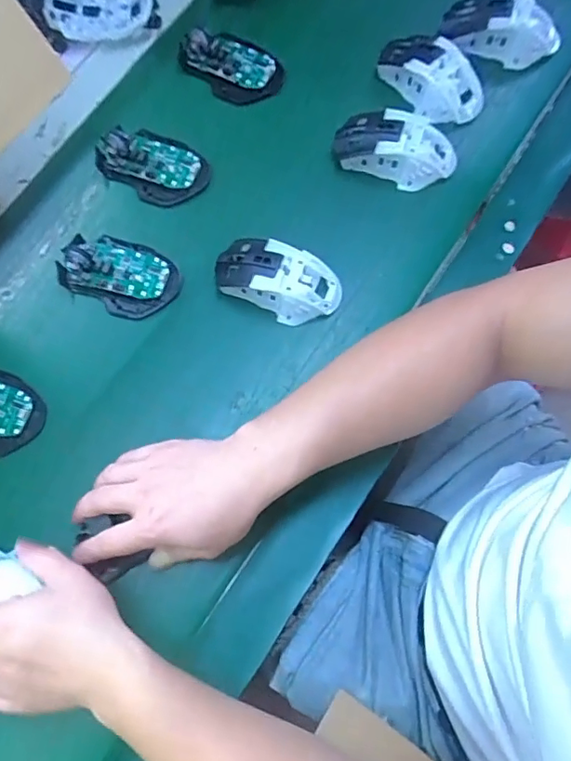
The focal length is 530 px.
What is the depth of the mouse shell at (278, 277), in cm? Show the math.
Edges: (223, 251), (336, 310)
Real size ≈ 11.8 cm
Size in pixels = √((336 - 223)² + (310 - 251)²) = 127 px
Depth = focal length × real size / size in pixels = 530 × 11.8 / 127 = 49.2 cm
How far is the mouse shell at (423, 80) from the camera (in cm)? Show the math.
Edges: (392, 40), (476, 117)
Real size ≈ 11.4 cm
Size in pixels = √((476 - 392)² + (117 - 40)²) = 114 px
Depth = focal length × real size / size in pixels = 530 × 11.4 / 114 = 53.0 cm
